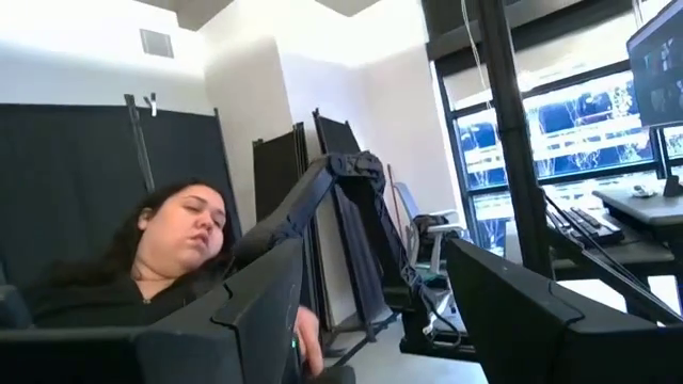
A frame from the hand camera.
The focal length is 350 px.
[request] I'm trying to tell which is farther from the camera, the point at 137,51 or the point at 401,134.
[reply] My answer is the point at 401,134.
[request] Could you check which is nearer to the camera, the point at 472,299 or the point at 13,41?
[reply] The point at 472,299, by the look of it.
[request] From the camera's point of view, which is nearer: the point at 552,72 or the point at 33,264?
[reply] The point at 33,264 is closest.
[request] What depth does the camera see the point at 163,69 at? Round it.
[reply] It's 2.9 meters away.
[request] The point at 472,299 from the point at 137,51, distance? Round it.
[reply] That's roughly 3.3 meters.
